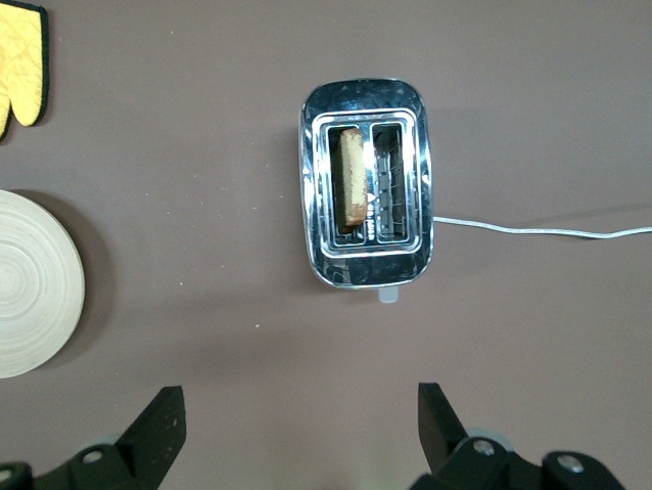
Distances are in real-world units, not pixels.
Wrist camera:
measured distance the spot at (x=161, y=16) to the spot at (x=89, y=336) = 53.3 cm.
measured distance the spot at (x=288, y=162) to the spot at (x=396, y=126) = 22.6 cm.
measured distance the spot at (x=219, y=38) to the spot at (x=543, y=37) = 51.3 cm.
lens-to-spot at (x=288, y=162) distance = 63.8 cm.
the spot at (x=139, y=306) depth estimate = 65.8 cm.
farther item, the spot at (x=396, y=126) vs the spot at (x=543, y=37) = The spot at (x=543, y=37).
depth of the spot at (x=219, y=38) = 62.3 cm.
